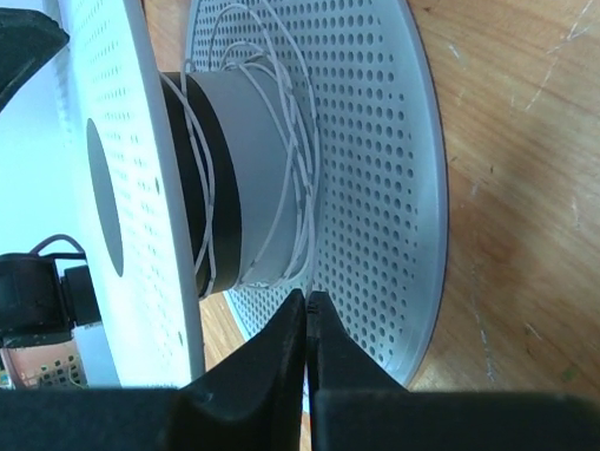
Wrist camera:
(1) For the surface at column 351, row 159 and the surface at column 246, row 89, whose distance to the camera is larger? Use a full sentence.
Solution: As for the surface at column 351, row 159 and the surface at column 246, row 89, the farther away is the surface at column 246, row 89.
(2) i need the depth for the surface at column 129, row 188
Measure in cm. Use a full sentence.
Solution: The surface at column 129, row 188 lies at roughly 12.5 centimeters from the camera.
(3) Say whether the surface at column 462, row 288 sits closer to the lens than the surface at column 20, row 255 does.
Solution: Yes
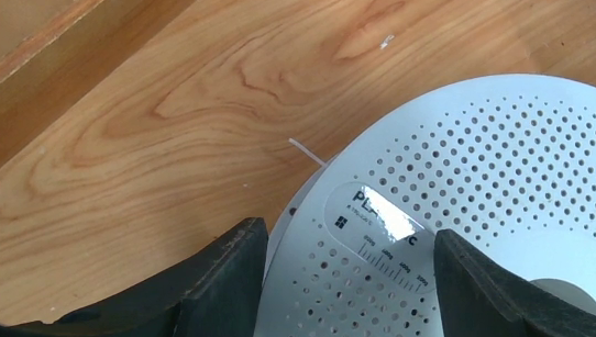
(4) For the surface at column 87, row 265 and the surface at column 514, row 159, whose distance to the camera is larger? Use a full sentence.
Solution: As for the surface at column 87, row 265 and the surface at column 514, row 159, the farther away is the surface at column 87, row 265.
(5) i need the depth for the surface at column 166, row 163
Measure in cm. Use a full sentence.
Solution: The surface at column 166, row 163 lies at roughly 20.8 centimeters from the camera.
(6) Say whether the surface at column 61, row 101 sits closer to the lens than the surface at column 433, row 52 does.
Solution: Yes
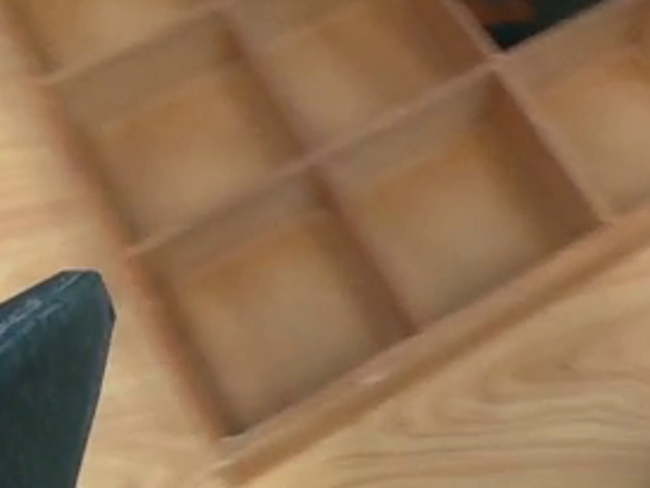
(7) i need the depth for the surface at column 244, row 293
Measure in cm. Use a full sentence.
Solution: The surface at column 244, row 293 lies at roughly 43.3 centimeters from the camera.
(8) Say whether the surface at column 55, row 446 sits closer to the lens than the surface at column 244, row 127 does.
Solution: Yes
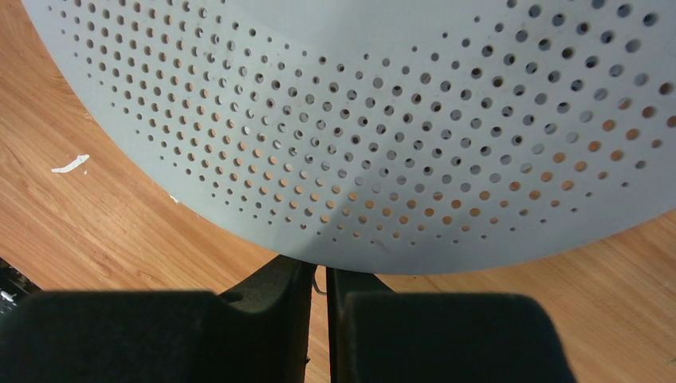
(9) i need the depth for the surface at column 437, row 34
Measure in cm. Use a full sentence.
Solution: The surface at column 437, row 34 lies at roughly 6.8 centimeters from the camera.
(10) Say whether the surface at column 406, row 159 sits closer to the lens than the surface at column 29, row 44 does.
Solution: Yes
